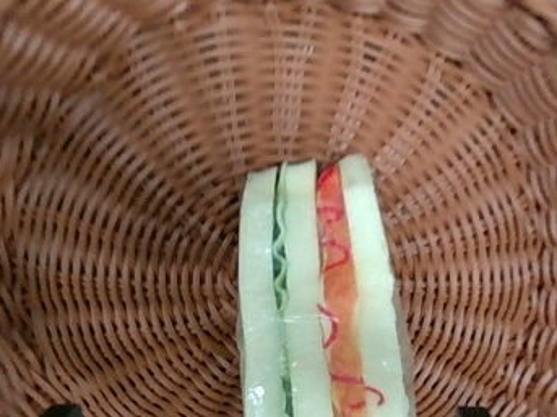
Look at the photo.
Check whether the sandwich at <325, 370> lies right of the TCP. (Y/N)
Y
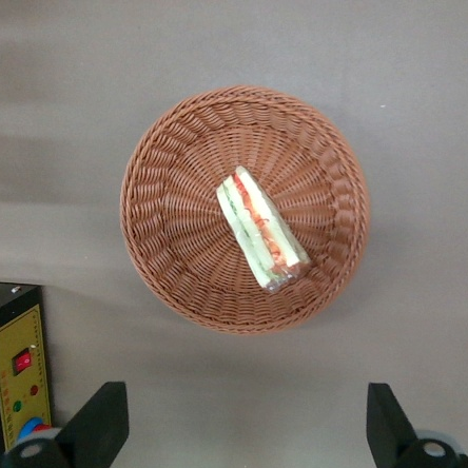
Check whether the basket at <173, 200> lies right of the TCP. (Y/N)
N
